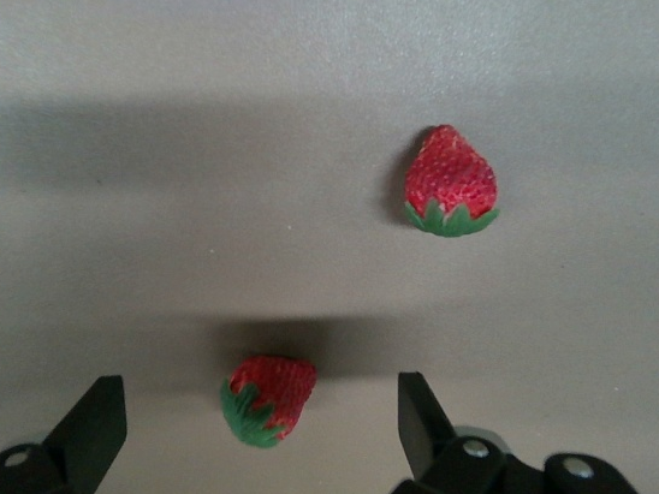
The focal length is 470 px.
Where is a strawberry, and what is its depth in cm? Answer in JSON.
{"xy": [451, 189], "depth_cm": 14.7}
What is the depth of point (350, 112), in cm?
16.3
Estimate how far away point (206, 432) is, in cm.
19.8
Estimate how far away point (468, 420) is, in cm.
20.0
